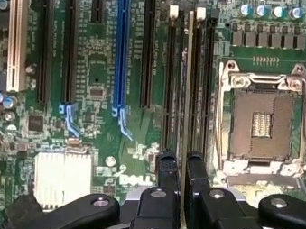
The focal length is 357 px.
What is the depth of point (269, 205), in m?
0.103
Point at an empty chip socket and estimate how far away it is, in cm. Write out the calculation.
Pixel: (259, 125)
Edges: (259, 161), (264, 92)
Span in the image = sqrt((264 - 259)^2 + (161 - 92)^2) = 69 px
Actual span: about 5.6 cm
Distance from the camera = focal length * actual span / span in the image = 357 * 5.6 / 69 = 29.0 cm
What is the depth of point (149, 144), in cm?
28.8
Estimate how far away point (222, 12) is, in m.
0.285
